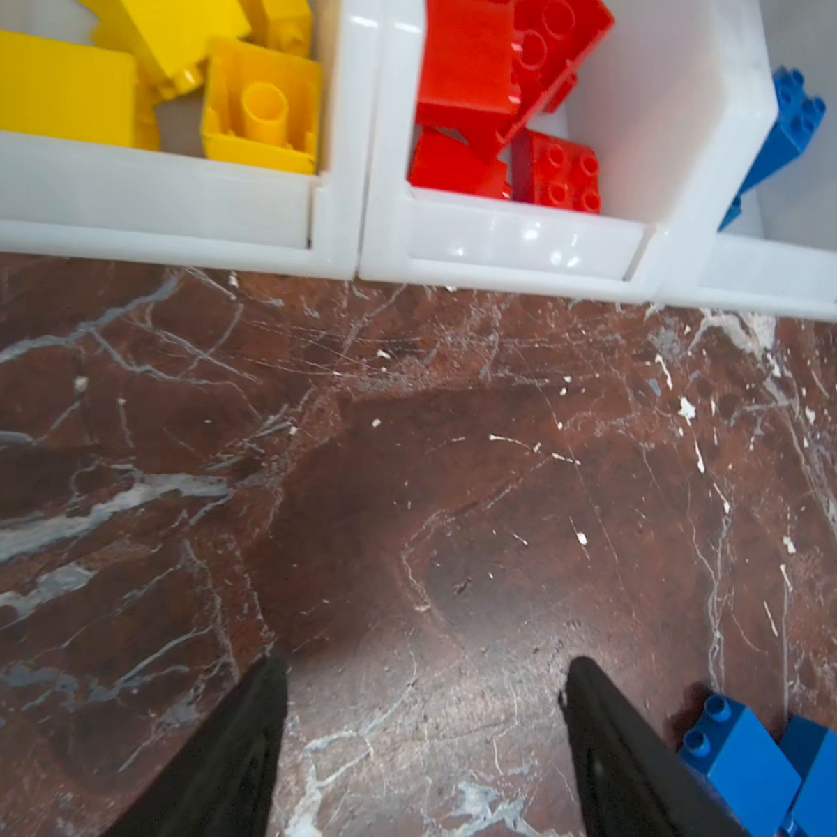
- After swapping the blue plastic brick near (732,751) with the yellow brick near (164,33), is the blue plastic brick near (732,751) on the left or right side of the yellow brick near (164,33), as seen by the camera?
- left
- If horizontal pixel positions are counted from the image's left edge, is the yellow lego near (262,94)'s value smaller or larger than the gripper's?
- smaller
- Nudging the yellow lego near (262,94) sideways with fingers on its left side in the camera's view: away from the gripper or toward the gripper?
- toward the gripper
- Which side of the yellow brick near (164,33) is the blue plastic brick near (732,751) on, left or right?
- right
